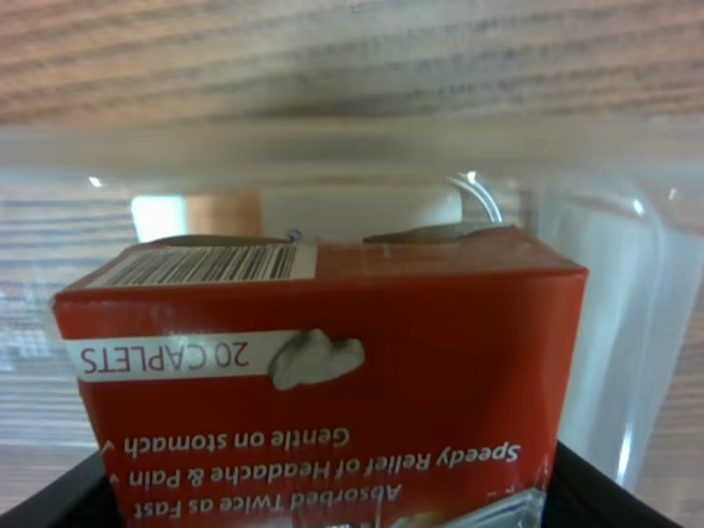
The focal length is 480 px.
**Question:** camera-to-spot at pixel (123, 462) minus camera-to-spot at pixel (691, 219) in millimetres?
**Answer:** About -94 mm.

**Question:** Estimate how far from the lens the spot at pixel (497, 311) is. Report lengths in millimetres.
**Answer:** It's roughly 59 mm from the lens.

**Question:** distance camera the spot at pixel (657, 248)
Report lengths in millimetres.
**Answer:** About 158 mm from the camera.

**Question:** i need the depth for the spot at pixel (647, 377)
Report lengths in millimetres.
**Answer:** That's 172 mm.

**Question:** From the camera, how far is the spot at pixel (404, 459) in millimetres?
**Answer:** About 64 mm from the camera.

